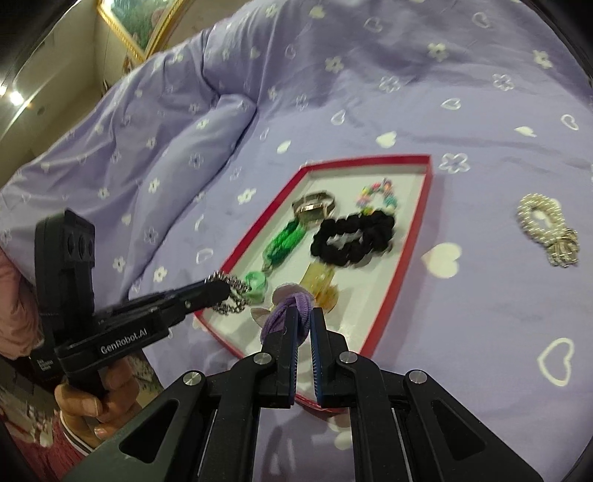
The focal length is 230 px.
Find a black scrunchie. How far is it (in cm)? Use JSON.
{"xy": [375, 226], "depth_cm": 20.9}
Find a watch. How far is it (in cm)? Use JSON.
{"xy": [315, 206], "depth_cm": 27.7}
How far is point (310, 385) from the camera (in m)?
0.155
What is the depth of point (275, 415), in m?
0.142
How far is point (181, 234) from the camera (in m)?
0.498
